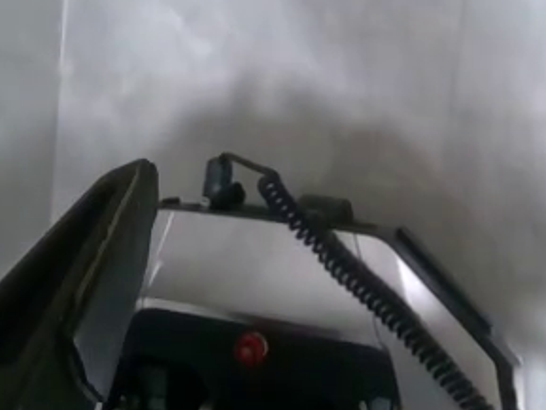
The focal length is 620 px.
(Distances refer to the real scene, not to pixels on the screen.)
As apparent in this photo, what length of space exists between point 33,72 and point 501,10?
634mm

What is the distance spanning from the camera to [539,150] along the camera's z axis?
684mm

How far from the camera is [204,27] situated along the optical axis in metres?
0.841

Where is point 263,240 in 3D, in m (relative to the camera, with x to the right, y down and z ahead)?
(-0.007, 0.032, 0.556)

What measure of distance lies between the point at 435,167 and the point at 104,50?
0.498 metres

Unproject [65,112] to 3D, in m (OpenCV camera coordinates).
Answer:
(-0.301, -0.136, 0.951)

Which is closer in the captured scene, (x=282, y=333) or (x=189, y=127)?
(x=282, y=333)

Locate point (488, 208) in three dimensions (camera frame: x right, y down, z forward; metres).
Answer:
(0.256, 0.005, 0.713)

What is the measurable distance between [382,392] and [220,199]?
9.18 inches

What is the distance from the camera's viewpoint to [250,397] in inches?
22.38

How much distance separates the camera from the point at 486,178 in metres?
0.710

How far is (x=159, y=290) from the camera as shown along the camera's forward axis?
592 mm

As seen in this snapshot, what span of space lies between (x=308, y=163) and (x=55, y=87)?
1.335ft

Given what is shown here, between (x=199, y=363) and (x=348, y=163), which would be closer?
(x=199, y=363)

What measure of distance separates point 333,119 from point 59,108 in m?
0.427

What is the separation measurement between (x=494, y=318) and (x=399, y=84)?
1.001 feet

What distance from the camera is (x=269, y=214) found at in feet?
1.859

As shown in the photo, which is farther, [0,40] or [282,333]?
[0,40]

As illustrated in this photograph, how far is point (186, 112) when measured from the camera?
869 millimetres

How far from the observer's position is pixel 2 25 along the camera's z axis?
33.21 inches

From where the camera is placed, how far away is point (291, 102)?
0.800 meters
